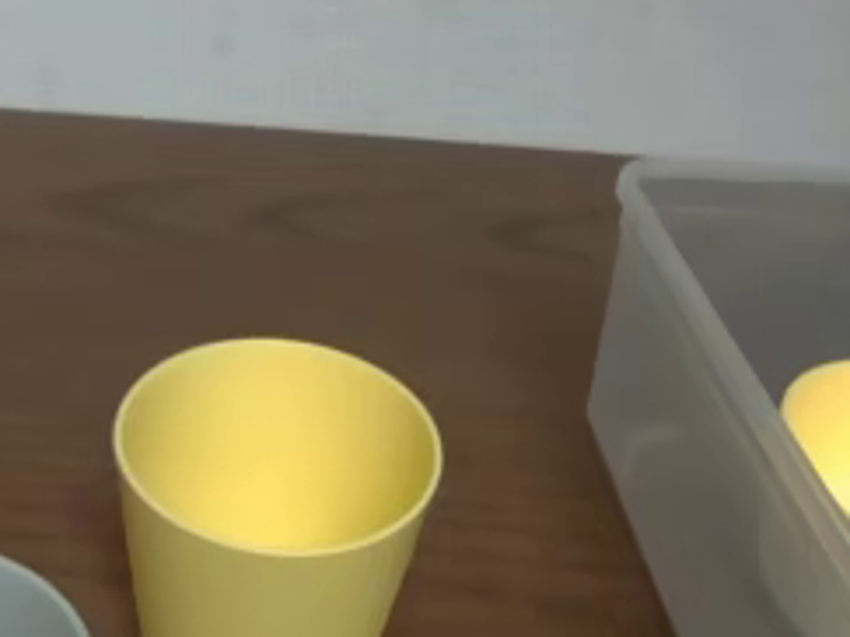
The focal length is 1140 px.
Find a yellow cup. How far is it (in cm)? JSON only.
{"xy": [278, 446], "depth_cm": 30.2}
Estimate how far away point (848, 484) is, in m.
0.379
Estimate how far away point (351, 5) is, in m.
0.570
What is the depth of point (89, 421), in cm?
39.0
